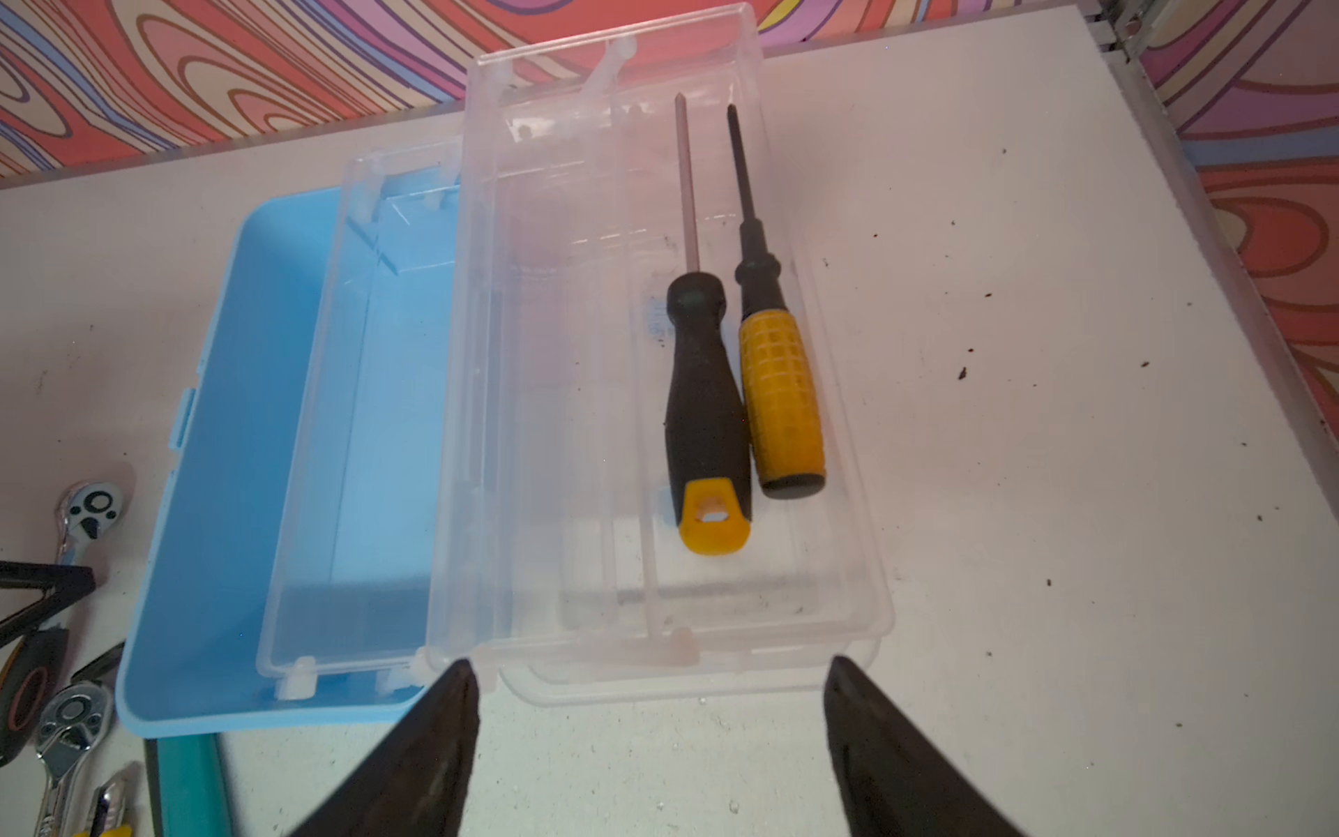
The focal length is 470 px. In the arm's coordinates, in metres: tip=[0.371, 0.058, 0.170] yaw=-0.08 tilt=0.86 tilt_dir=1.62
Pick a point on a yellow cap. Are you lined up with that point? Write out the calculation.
Yellow cap: at (715, 535)
Where the gripper would land, going straight down: (685, 644)
Gap right in the picture ≈ 0.018 m
Gap up in the picture ≈ 0.032 m
Picture right, in the arm's axes = (cos(yaw), sin(yaw)) = (cos(-0.08), sin(-0.08)) = (0.997, -0.080)
Picture up, in the arm's axes = (-sin(yaw), cos(yaw)) = (0.080, 0.997)
Move = gap right × picture right + gap up × picture up = 0.018 × (0.997, -0.080) + 0.032 × (0.080, 0.997) = (0.021, 0.030) m
Goal = tip + move = (0.371, 0.058) + (0.021, 0.030) = (0.392, 0.088) m
Distance to move = √(0.021² + 0.030²) = 0.037 m
Lined up (within 0.02 m)? 0.037 ≥ 0.02, so no
